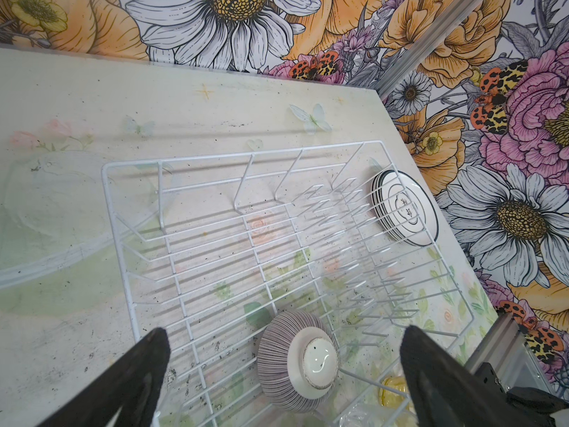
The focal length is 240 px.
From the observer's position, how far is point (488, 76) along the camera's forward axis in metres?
0.59

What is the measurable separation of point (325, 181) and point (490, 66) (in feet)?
1.70

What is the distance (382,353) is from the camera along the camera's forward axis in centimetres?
42.6

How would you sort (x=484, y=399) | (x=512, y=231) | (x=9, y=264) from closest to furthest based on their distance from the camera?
(x=484, y=399)
(x=9, y=264)
(x=512, y=231)

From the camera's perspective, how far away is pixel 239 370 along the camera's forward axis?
0.30m

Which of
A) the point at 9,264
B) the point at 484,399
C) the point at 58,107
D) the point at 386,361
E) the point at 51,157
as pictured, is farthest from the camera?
the point at 386,361

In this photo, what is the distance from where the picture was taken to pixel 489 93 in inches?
23.53

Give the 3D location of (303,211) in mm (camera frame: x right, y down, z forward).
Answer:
(36, -4, 459)

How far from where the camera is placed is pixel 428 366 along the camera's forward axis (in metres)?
0.08

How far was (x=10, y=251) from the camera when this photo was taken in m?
0.26

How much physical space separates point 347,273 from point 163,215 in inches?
12.88

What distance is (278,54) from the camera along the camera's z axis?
54.3 centimetres

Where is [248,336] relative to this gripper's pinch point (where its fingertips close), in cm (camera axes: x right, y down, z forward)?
(-4.8, 10.1, 22.2)

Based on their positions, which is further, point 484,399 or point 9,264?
point 9,264

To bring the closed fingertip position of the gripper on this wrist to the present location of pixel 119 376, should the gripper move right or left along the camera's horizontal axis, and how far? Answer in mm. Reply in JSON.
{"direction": "left", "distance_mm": 48}

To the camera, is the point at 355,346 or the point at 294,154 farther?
the point at 294,154

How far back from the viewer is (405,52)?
2.308 ft

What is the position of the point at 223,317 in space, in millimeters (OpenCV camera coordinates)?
(-83, 133, 332)

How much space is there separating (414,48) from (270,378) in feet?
2.81

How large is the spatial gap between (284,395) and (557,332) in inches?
29.08

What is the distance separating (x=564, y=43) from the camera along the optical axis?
1.594ft

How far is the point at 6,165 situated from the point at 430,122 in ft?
3.02

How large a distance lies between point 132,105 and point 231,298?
1.059 feet

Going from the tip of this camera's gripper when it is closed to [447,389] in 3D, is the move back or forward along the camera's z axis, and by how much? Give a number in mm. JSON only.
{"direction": "back", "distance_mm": 21}

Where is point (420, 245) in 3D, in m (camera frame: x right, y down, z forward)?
(0.294, 0.064, 0.518)

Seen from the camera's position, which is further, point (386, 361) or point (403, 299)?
point (403, 299)

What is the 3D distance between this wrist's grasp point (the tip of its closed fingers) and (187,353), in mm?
261
